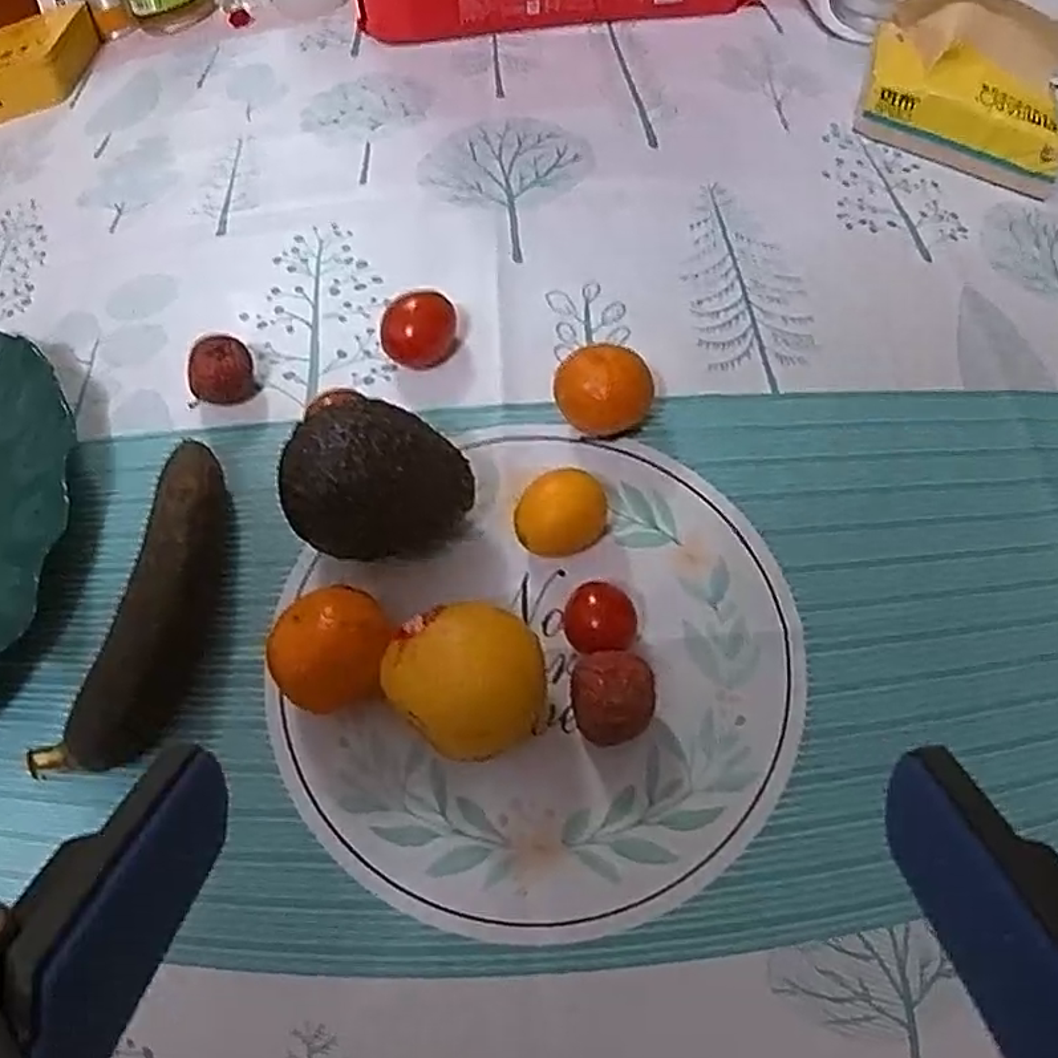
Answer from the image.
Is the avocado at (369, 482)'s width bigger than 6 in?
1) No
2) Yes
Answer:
1
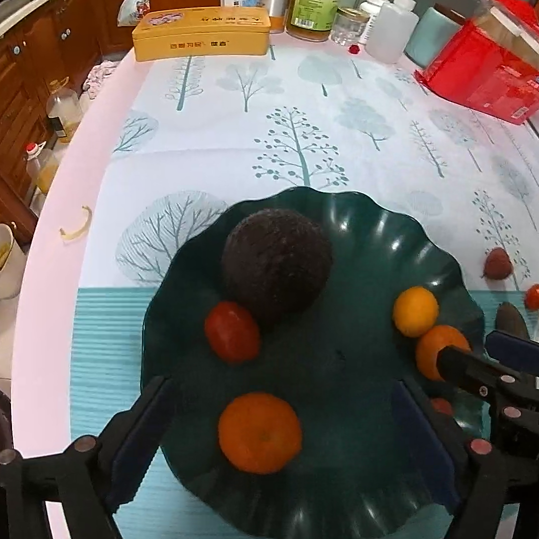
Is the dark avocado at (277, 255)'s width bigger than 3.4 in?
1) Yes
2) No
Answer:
2
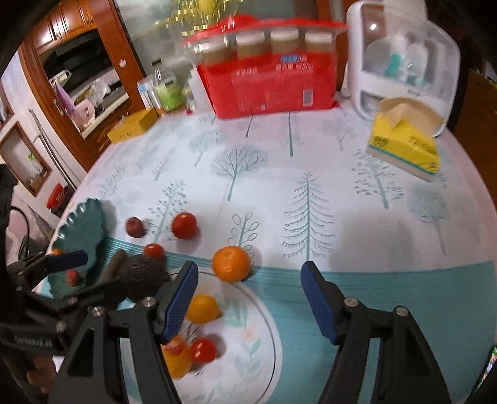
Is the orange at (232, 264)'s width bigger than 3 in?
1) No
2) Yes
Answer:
1
